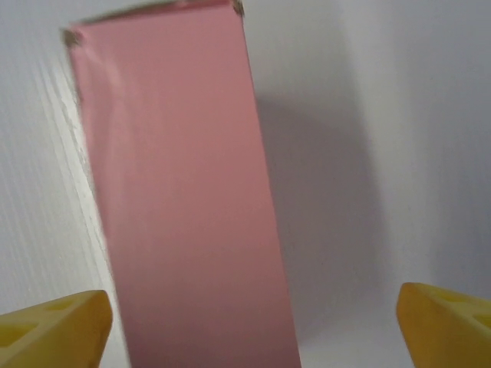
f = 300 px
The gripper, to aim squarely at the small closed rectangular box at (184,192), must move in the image up.
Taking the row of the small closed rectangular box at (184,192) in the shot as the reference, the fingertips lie below it.
